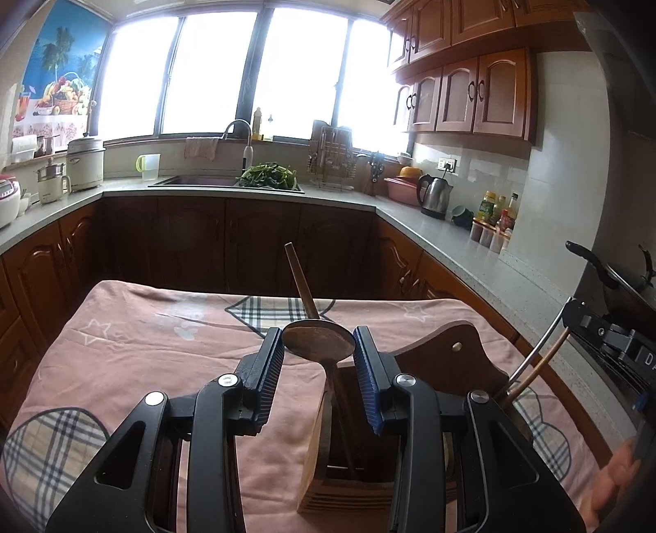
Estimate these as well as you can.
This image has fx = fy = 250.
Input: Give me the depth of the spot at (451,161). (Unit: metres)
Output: The depth is 1.34m.
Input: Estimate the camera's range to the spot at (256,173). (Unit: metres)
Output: Roughly 1.29m.
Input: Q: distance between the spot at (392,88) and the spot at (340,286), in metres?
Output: Roughly 1.49m.
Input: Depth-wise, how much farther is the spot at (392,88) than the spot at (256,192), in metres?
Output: About 0.38m further away.
